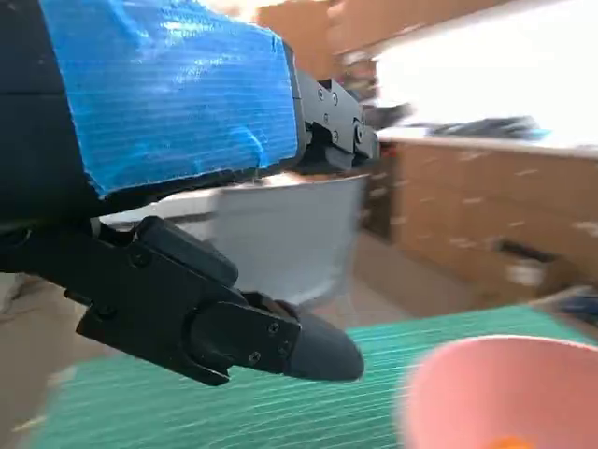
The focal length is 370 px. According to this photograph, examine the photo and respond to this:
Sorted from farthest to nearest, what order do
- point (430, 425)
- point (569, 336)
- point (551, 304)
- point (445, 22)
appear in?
point (445, 22), point (551, 304), point (569, 336), point (430, 425)

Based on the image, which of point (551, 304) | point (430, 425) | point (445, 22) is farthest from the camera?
point (445, 22)

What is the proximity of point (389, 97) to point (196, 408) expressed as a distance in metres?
3.003

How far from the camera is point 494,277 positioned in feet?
6.291

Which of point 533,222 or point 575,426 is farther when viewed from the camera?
point 533,222

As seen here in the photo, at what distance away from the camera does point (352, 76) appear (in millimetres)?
3288

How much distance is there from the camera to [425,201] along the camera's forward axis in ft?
7.848

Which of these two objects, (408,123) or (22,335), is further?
(408,123)

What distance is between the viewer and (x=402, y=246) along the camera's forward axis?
2640 mm

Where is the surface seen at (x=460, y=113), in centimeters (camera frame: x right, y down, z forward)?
(104.6, -72.8, 234.6)

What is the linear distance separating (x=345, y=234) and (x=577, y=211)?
1262 millimetres

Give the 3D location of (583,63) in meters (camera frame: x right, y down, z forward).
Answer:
(1.300, -0.744, 1.654)

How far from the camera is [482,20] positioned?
81.23 inches

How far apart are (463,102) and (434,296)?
126.0 centimetres

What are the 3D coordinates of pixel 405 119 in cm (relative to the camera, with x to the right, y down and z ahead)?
(82.1, -82.3, 280.0)

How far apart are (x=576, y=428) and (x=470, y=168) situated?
203.3 centimetres

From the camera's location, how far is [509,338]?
25.5 cm

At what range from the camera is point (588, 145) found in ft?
5.190

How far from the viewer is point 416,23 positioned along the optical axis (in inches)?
94.25

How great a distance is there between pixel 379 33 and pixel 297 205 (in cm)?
238.4

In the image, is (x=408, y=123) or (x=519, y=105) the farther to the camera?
(x=408, y=123)

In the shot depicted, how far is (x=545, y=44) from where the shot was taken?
5.875ft

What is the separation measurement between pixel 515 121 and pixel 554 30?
0.445 meters
